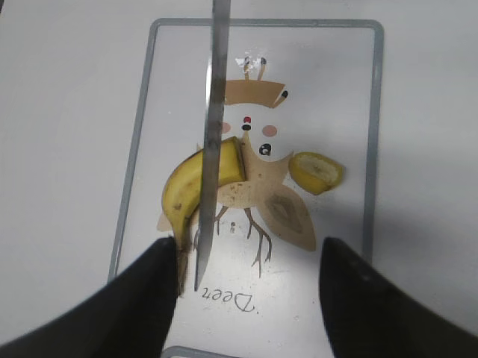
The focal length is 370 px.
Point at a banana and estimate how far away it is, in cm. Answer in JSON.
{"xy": [317, 174], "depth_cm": 29.4}
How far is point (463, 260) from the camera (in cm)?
29.0
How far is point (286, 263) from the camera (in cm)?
30.7
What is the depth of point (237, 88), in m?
0.340
